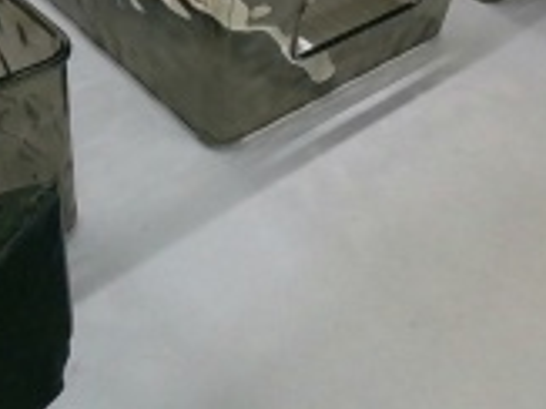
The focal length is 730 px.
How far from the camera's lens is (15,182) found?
0.22 m

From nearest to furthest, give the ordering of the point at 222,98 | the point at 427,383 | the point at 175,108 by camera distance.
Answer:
the point at 427,383, the point at 222,98, the point at 175,108

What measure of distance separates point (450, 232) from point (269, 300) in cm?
7.8

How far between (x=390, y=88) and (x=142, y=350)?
17.0 cm

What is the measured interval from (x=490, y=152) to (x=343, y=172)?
69 millimetres

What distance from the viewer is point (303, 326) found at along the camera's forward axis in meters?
0.24

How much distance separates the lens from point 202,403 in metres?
0.22

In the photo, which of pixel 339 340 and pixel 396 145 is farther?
pixel 396 145

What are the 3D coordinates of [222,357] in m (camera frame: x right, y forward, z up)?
(-0.016, 0.230, -0.047)

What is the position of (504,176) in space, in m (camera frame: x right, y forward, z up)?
(0.096, 0.301, 0.012)

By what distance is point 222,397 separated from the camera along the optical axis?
221 millimetres

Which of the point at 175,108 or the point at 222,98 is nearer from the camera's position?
the point at 222,98

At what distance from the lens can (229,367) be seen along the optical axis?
0.749 feet

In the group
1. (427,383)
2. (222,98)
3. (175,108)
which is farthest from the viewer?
(175,108)

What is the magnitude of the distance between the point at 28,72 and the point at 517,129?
0.22 m

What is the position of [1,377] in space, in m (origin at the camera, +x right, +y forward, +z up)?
(-0.029, 0.078, -0.018)

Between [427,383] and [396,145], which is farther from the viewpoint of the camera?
[396,145]

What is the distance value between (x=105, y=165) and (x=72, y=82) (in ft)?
0.17

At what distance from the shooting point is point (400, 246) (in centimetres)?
26.9

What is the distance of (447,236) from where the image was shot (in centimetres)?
27.5

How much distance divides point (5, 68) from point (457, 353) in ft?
0.59

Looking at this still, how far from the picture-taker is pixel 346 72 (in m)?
0.32

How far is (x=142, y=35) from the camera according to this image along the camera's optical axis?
288 mm
